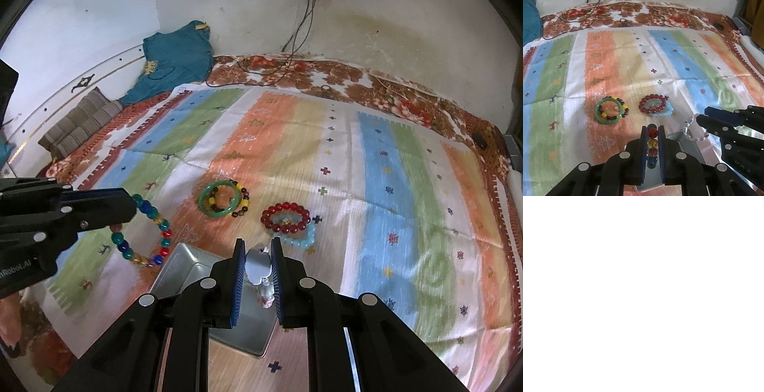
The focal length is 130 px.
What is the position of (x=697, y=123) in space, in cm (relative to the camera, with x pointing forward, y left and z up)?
(17.8, -7.8, -3.8)

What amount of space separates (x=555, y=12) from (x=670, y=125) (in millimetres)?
1053

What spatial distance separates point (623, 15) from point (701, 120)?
31.38 inches

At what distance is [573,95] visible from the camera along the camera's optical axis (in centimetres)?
34.7

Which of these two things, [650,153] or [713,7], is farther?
[713,7]

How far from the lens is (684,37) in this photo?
657 millimetres

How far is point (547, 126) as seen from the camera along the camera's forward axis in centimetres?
27.8

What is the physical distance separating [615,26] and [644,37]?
186 millimetres

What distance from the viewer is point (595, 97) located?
0.359 metres

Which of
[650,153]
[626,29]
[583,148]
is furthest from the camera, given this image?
[626,29]

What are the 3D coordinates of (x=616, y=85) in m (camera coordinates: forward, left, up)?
(0.392, 0.082, 0.037)

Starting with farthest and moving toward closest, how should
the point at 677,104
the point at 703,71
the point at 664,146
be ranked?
1. the point at 703,71
2. the point at 677,104
3. the point at 664,146

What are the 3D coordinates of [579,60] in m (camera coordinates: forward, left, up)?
(0.438, 0.237, 0.139)

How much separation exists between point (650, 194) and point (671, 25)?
0.858 m

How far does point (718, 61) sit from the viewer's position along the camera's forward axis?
57.0cm

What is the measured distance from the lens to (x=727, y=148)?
100mm

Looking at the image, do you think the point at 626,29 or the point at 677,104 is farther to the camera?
the point at 626,29

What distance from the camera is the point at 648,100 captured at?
0.372 meters

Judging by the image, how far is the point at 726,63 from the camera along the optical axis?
576mm

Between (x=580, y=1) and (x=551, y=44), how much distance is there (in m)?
0.447

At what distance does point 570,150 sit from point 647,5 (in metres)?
0.944

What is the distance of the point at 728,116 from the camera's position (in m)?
0.146

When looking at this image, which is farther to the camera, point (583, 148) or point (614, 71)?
point (614, 71)
